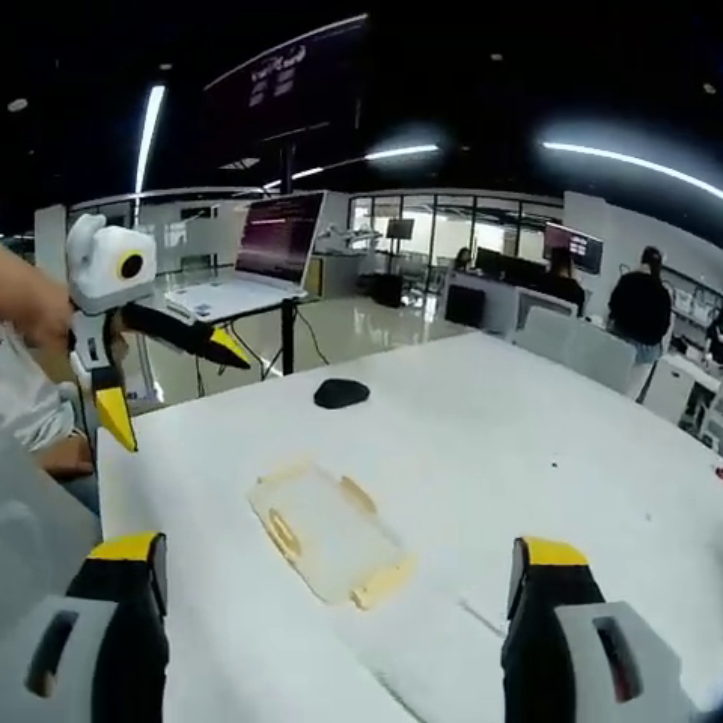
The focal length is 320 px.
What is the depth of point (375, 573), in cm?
26.8
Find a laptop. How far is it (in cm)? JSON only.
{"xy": [279, 234], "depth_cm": 71.0}
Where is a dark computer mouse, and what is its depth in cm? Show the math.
Pixel: (336, 392)
Opposite edges: (315, 393), (368, 393)
Size in the image = 368 - 315 = 53 px
Real size ~ 9.6 cm
Distance = focal length * real size / size in the image = 320 * 9.6 / 53 = 58.0 cm
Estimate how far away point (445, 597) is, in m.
0.241
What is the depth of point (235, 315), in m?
0.585
